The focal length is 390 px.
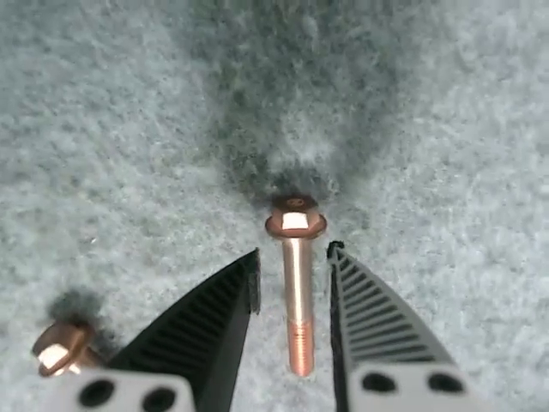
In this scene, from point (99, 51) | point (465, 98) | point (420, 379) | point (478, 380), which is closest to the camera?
point (420, 379)

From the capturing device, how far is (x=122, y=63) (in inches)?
4.27

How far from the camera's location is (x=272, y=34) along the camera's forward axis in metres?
0.111

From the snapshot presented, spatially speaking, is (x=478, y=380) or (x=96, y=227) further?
(x=478, y=380)

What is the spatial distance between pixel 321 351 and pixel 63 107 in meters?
0.123

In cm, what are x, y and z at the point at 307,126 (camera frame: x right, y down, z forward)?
(1.0, -2.5, 12.1)

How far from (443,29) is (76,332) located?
15.2 cm

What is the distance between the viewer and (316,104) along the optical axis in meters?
0.119

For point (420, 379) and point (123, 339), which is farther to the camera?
point (123, 339)

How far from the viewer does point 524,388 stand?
183 mm

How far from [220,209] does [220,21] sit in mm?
55

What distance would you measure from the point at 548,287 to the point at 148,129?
17.0 centimetres

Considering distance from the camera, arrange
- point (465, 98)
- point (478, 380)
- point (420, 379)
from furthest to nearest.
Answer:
point (478, 380)
point (465, 98)
point (420, 379)

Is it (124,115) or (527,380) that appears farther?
(527,380)

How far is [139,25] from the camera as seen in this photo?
106 mm

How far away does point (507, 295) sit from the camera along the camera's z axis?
160mm

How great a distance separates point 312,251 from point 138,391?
7.7 centimetres

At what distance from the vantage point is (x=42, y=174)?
0.375 feet

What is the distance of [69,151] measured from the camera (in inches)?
4.47

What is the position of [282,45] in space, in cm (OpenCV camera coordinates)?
(0.2, -4.6, 11.2)

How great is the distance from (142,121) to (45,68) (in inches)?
1.10

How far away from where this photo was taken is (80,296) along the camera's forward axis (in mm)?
129

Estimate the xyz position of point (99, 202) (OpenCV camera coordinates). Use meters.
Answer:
(-0.054, -0.001, 0.120)
